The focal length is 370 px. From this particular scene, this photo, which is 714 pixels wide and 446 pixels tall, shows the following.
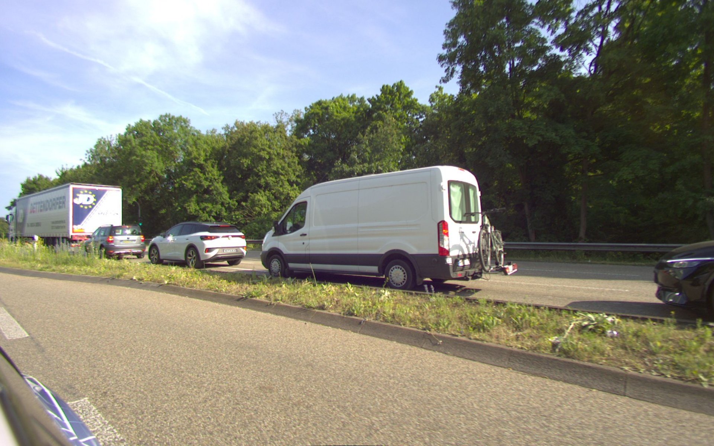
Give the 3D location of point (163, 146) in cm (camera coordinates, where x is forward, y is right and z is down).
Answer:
(4365, -2215, -853)

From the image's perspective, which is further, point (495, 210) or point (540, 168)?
point (540, 168)

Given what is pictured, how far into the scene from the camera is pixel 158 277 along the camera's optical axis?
9.58m

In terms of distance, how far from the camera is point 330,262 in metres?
8.35

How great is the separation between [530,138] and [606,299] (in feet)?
39.5

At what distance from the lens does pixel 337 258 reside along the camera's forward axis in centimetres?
822

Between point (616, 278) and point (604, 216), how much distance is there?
22.1 metres

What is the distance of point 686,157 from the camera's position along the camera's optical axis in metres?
16.2

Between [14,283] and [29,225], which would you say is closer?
[14,283]

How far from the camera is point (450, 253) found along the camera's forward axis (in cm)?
671

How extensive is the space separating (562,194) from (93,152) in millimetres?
61429

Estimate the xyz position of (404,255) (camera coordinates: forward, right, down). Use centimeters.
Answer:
(746, 107, 66)

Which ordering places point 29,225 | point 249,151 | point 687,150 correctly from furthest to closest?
point 249,151
point 29,225
point 687,150

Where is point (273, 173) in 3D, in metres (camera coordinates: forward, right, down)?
(43.87, -9.18, -5.55)

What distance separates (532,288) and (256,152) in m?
36.6

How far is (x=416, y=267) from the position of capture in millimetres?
6995

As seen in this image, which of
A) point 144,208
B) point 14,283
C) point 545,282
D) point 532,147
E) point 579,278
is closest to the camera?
point 545,282

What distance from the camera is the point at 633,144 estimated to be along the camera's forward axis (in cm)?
1700

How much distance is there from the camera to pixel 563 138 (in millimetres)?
16598

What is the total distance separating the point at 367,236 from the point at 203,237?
7069mm

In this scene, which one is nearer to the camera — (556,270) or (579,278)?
(579,278)

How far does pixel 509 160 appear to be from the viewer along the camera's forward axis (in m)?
17.5

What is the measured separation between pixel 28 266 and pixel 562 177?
24056mm
